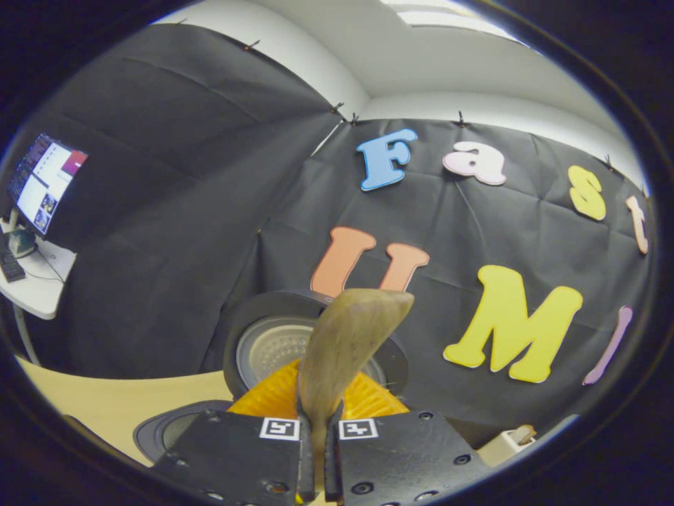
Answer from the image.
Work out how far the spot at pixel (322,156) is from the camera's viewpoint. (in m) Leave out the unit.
0.999
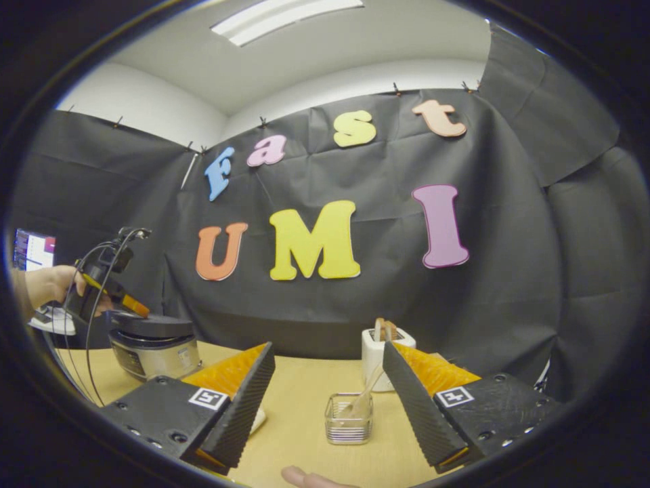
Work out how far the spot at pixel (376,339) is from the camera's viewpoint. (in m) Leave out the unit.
0.515
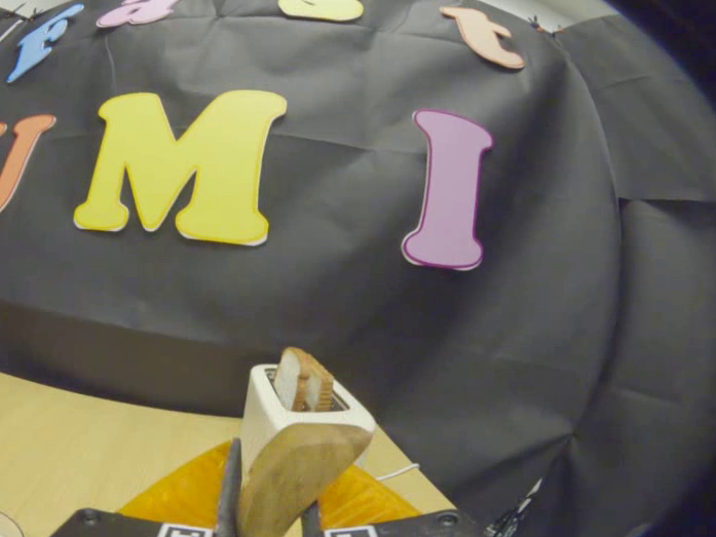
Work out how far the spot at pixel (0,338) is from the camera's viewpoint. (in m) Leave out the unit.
0.352
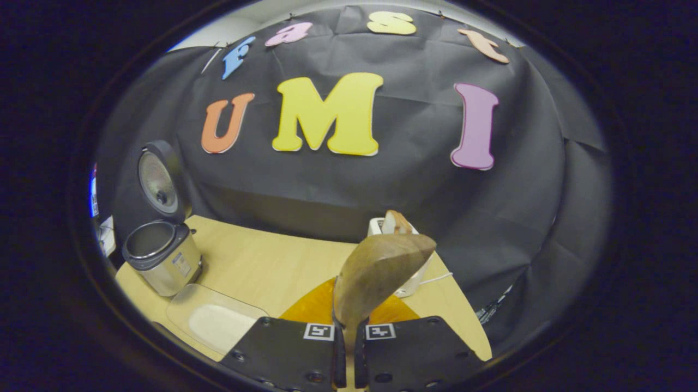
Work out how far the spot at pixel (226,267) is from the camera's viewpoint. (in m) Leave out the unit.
0.414
